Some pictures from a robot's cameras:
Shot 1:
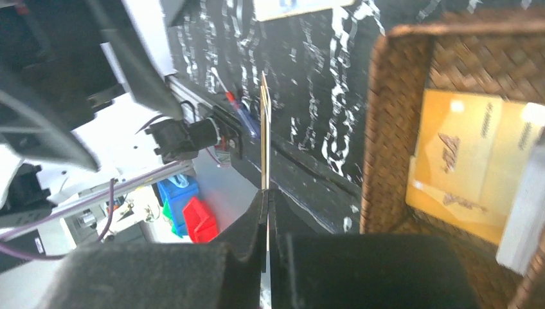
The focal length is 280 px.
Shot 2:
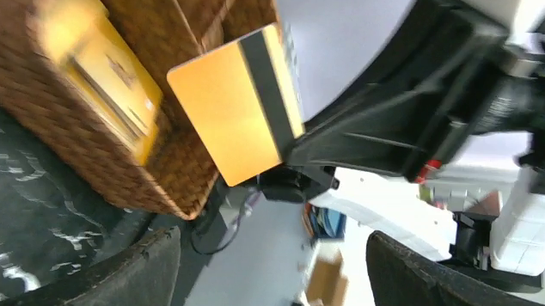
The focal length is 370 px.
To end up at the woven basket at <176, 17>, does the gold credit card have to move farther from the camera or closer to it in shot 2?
farther
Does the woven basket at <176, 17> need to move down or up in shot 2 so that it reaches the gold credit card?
down
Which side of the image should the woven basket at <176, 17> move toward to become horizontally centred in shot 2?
right
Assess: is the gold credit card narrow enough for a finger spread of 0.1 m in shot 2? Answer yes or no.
Yes.
